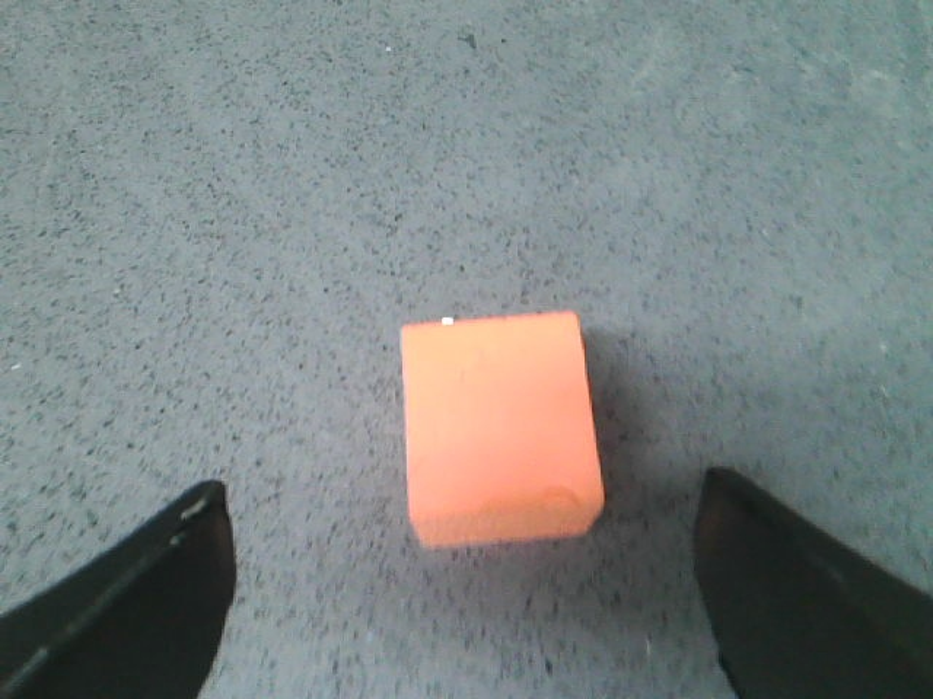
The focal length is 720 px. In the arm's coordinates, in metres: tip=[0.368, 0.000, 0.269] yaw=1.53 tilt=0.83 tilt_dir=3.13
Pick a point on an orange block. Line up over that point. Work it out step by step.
Orange block: pixel (500, 433)
Going straight down, the gripper lands at: (494, 620)
Error right in the picture ≈ 0.005 m
Error up in the picture ≈ 0.048 m
Picture right, in the arm's axes = (cos(yaw), sin(yaw)) = (cos(1.53), sin(1.53)) = (0.041, 0.999)
Picture up, in the arm's axes = (-sin(yaw), cos(yaw)) = (-0.999, 0.041)
Move = error right × picture right + error up × picture up = 0.005 × (0.041, 0.999) + 0.048 × (-0.999, 0.041) = (-0.048, 0.007) m
Goal = tip + move = (0.368, 0.000) + (-0.048, 0.007) = (0.320, 0.007) m
Length of the move = √((-0.048)² + 0.007²) = 0.049 m
Lined up already (within 0.02 m)? 0.049 ≥ 0.02, so no
